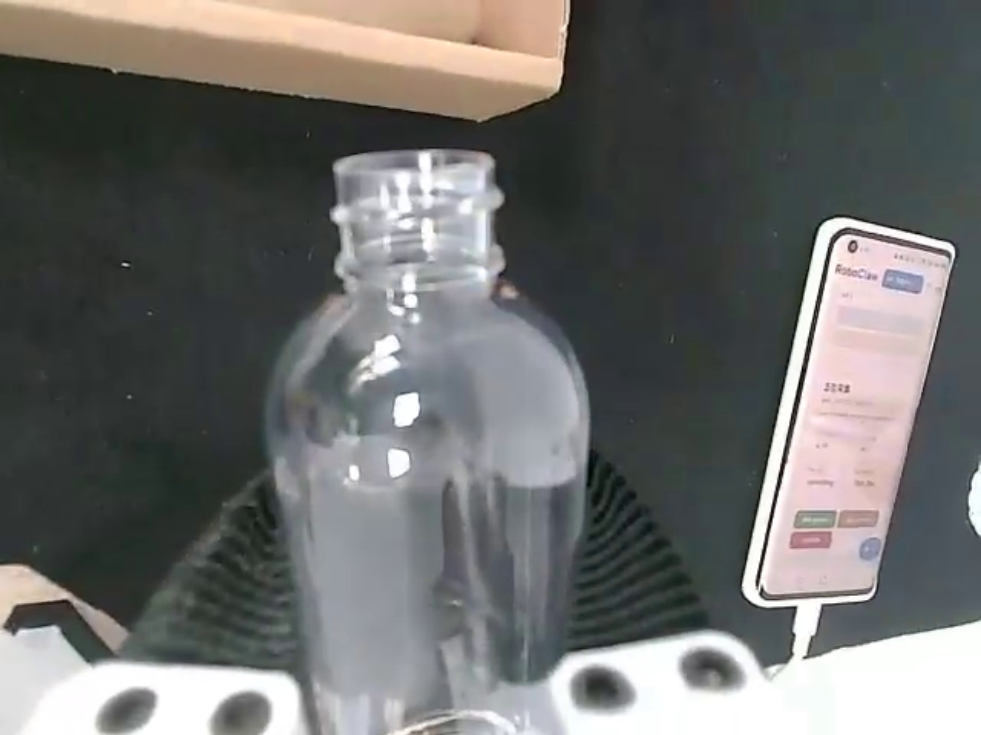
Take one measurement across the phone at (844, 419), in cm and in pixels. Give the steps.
Real size ≈ 16.0 cm
Edges: (801, 604), (890, 228)
Apparent size = √((890 - 801)² + (604 - 228)²) = 386 px
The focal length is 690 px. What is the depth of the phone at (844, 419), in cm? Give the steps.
Distance from the camera = focal length × real size / apparent size = 690 × 16.0 / 386 = 28.6 cm
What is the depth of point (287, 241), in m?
0.203
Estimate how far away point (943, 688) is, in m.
0.345
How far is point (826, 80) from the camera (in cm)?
25.6
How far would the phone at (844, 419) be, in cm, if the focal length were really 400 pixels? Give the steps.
Distance from the camera = focal length × real size / apparent size = 400 × 16.0 / 386 = 16.6 cm
